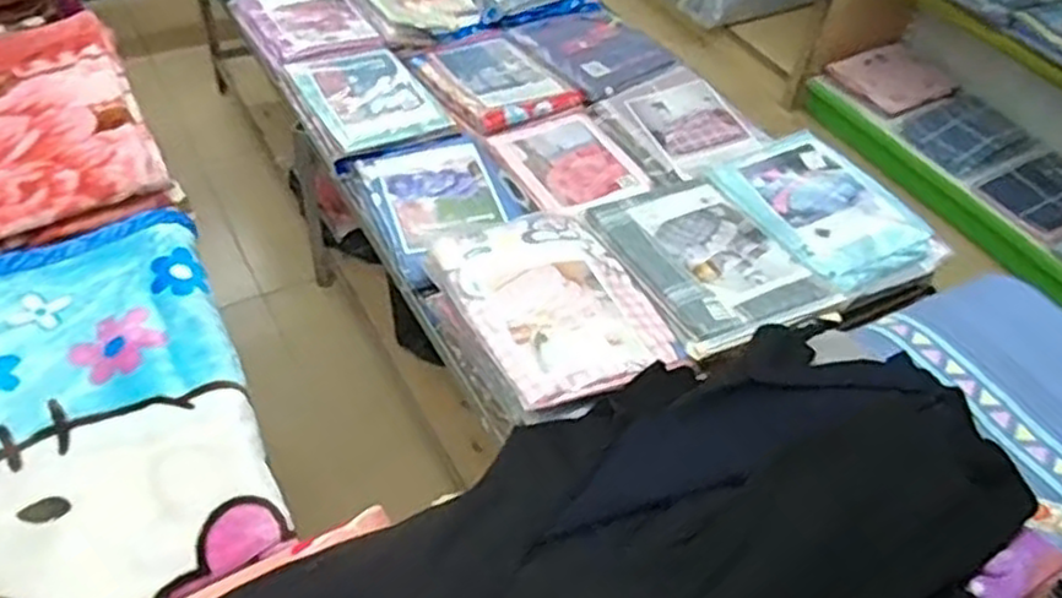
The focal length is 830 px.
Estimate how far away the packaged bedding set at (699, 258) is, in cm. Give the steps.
Edges: (587, 211), (845, 300)
Actual size ≈ 50.0 cm
Size in the image = √((845 - 587)² + (300 - 211)²) = 273 px
Depth = focal length · actual size / size in the image = 830 · 50.0 / 273 = 152.0 cm
